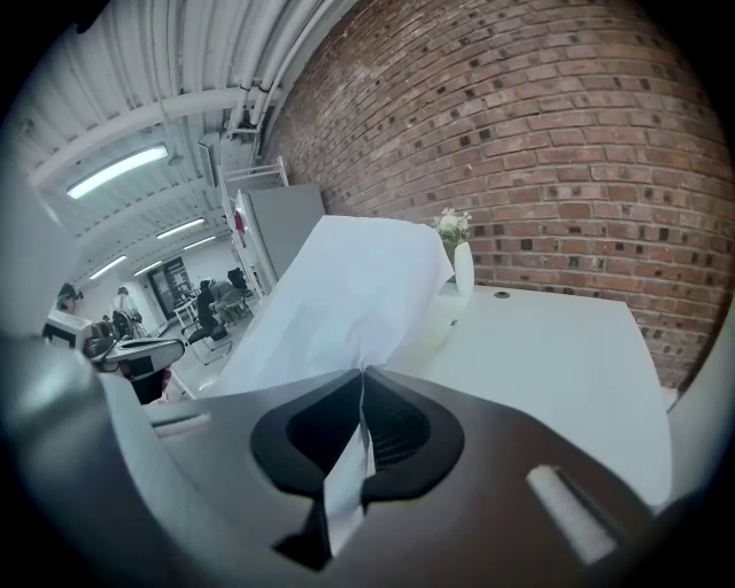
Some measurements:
### Which one's nearer, the point at (353, 185) or the point at (455, 330)?
the point at (455, 330)

### How far off is the point at (258, 163) from whoever took this picture, in mm?
about 2040 mm

### Compute the depth of the point at (430, 353) in camera coordinates. Report lengths in mm.
about 427 mm

### distance from the point at (258, 163) to the point at (485, 165), in mm?
about 2981 mm

### Is the point at (323, 193) nearer the camera than the point at (223, 299), or is it the reverse?
the point at (323, 193)

### What's the camera's distance to the point at (485, 165), in mm?
about 479 mm

